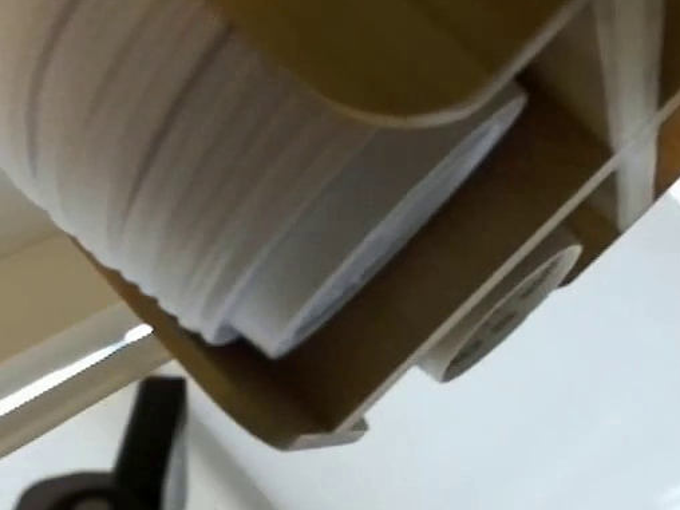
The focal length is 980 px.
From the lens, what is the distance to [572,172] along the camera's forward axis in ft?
0.796

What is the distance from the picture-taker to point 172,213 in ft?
0.563

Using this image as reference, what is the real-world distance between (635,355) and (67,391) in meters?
0.667

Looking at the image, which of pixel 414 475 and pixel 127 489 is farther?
pixel 414 475

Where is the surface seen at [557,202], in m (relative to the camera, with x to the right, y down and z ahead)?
(0.052, -0.012, 0.243)

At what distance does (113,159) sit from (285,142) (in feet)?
0.106

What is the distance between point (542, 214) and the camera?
0.797 ft

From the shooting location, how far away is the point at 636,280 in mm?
1253

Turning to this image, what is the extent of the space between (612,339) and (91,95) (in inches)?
43.46

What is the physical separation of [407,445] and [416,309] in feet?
2.751

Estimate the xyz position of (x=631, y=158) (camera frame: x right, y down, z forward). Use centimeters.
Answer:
(7.3, -2.4, 25.5)

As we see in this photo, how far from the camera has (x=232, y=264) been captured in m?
0.173

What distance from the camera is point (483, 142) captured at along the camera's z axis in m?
0.200

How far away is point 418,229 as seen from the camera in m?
0.219

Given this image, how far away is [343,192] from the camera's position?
167mm

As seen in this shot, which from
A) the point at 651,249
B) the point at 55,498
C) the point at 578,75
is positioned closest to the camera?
the point at 55,498

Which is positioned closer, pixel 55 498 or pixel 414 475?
pixel 55 498

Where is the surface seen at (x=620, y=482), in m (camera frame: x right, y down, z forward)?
(0.310, 0.254, 1.108)

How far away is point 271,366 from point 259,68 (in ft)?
0.309

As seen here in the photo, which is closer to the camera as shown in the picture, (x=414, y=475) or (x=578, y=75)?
(x=578, y=75)

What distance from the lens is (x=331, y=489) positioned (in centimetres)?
100.0

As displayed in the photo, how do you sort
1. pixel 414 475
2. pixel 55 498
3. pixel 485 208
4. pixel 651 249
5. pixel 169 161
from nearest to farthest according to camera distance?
pixel 55 498, pixel 169 161, pixel 485 208, pixel 414 475, pixel 651 249

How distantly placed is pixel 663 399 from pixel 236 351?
1038 mm
